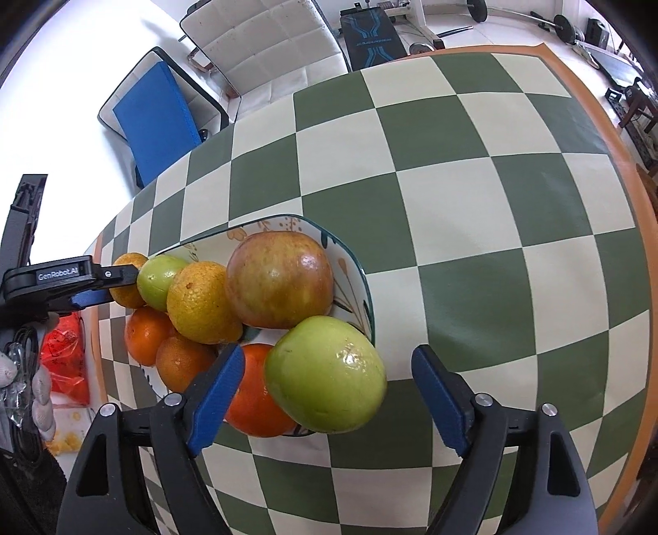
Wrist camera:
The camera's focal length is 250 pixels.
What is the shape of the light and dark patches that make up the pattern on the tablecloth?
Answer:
The patches are square.
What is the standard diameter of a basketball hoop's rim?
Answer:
A standard basketball rim has an inside diameter of 18 inches, or about 46 centimetres.
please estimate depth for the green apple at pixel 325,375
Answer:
0.096 m.
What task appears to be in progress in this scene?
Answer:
A gripper appears to be reaching toward a bowl of fruit, possibly to pick up a piece.
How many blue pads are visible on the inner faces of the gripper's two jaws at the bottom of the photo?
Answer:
Two blue pads
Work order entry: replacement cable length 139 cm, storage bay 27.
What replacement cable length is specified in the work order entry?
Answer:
139 cm
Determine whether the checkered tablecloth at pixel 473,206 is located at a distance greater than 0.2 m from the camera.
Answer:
No.
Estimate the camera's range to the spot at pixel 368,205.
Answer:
0.181 m.
